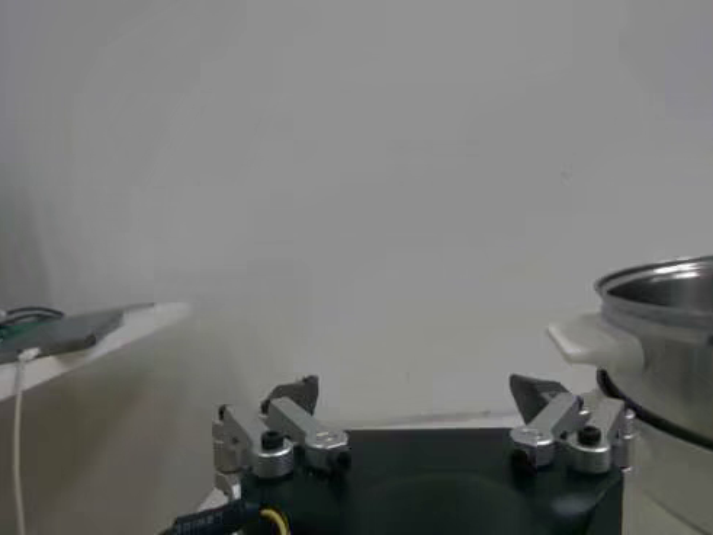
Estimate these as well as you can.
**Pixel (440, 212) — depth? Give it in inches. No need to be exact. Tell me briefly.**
The estimated depth of pixel (440, 212) from the camera is 26in.

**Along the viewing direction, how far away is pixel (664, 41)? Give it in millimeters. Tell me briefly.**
Relative to the camera, pixel (664, 41) sits at a depth of 596mm.

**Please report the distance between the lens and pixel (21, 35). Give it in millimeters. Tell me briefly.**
The distance between the lens and pixel (21, 35) is 711mm.

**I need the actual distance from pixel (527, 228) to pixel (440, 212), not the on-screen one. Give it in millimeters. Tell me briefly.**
The distance of pixel (527, 228) from pixel (440, 212) is about 120mm.

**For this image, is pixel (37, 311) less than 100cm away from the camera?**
yes

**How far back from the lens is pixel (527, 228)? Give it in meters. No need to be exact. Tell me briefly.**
Pixel (527, 228) appears at a camera distance of 0.64m.

